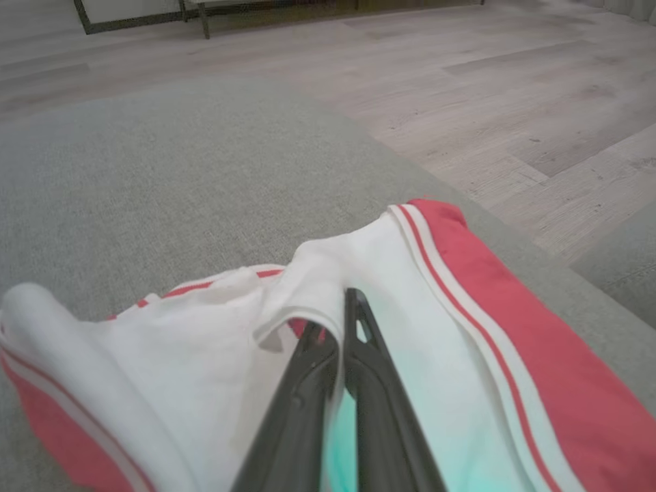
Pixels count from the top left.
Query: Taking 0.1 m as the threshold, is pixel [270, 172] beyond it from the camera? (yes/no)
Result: Yes.
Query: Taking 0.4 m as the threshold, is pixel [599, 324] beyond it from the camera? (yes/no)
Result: No.
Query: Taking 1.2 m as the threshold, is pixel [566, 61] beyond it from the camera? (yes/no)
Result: Yes.
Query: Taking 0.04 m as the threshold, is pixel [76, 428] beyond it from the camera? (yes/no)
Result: Yes.
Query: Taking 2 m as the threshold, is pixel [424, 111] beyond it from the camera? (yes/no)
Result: No.
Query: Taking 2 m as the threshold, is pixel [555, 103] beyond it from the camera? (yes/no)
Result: No.
